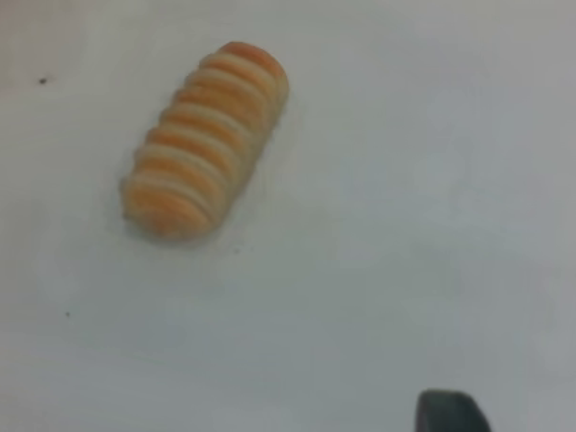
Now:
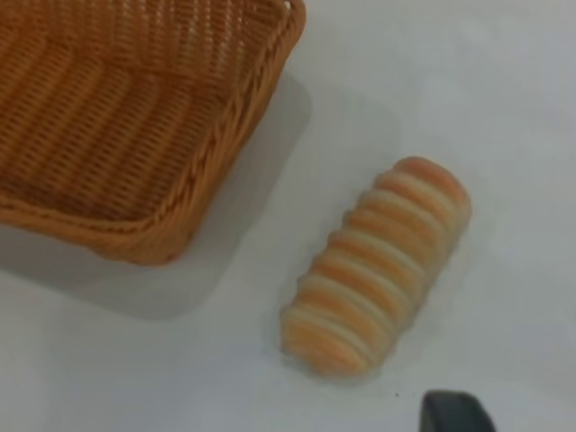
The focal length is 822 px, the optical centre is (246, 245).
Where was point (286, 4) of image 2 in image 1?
out of view
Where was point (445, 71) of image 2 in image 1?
out of view
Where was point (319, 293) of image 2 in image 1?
[158, 159]
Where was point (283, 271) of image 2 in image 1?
[121, 156]
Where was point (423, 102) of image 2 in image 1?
[237, 5]
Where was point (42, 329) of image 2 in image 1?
out of view
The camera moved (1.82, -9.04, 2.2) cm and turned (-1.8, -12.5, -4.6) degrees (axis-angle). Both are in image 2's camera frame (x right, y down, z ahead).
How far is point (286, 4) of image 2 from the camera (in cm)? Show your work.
In image 1: out of view, so can't triangulate
Depth ≈ 49.1 cm
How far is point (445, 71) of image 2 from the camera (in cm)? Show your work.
In image 1: out of view, so can't triangulate
Depth ≈ 56.6 cm
